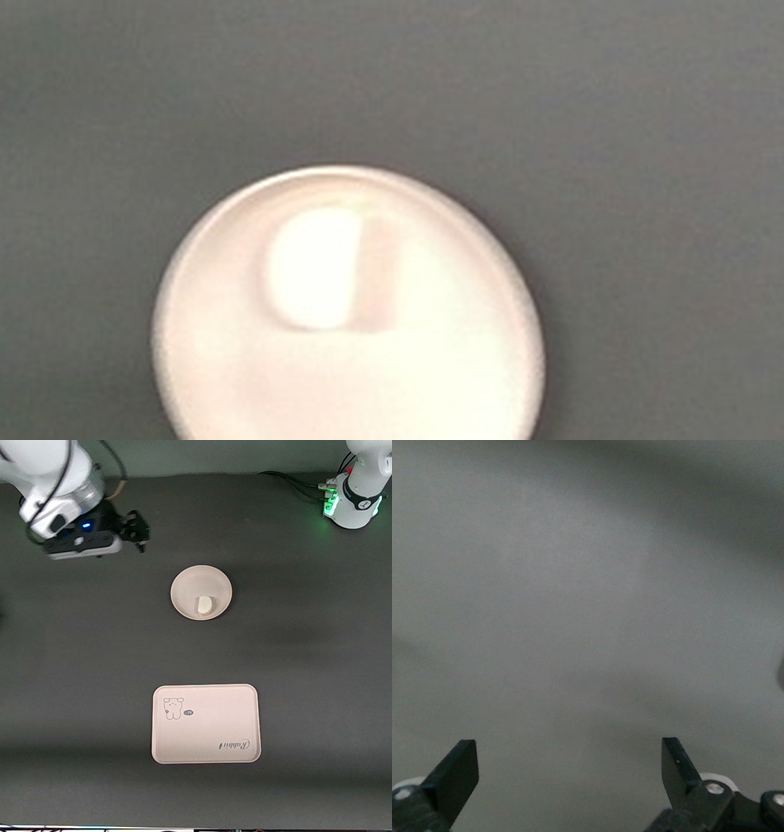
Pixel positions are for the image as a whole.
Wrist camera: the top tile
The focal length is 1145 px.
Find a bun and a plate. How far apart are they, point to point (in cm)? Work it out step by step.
Bun: pixel (319, 267), depth: about 54.9 cm
Plate: pixel (390, 426), depth: about 59.4 cm
Offset in the image plane: about 9.1 cm
Depth offset = 59.4 - 54.9 = 4.5 cm
Distance = sqrt(offset in the image plane^2 + depth offset^2) = sqrt(9.1^2 + 4.5^2) = 10.2 cm
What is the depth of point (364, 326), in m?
0.588
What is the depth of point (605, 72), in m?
0.557
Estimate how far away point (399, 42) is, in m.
0.570
